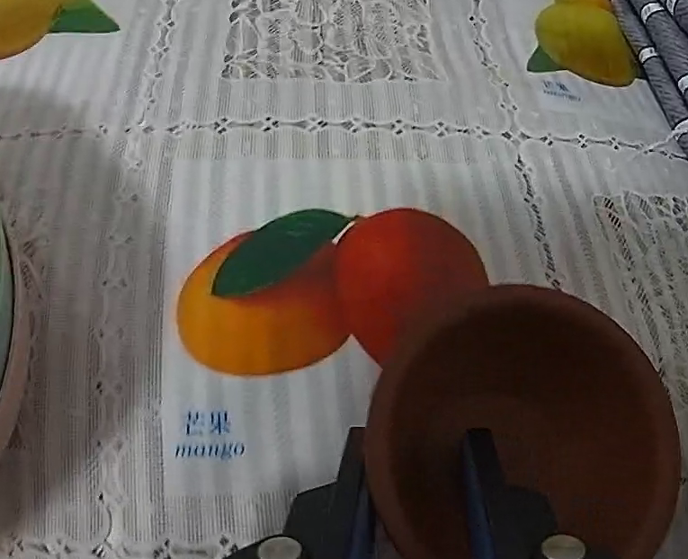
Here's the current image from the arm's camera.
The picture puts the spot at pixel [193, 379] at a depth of 12.9 cm.
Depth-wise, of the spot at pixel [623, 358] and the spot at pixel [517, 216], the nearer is the spot at pixel [623, 358].
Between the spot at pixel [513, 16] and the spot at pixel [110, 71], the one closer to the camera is the spot at pixel [110, 71].
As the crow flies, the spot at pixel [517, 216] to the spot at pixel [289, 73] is 8.9 cm.
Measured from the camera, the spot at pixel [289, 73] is 17.8 cm away.
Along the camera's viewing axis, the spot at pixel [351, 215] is 15.5 cm out.
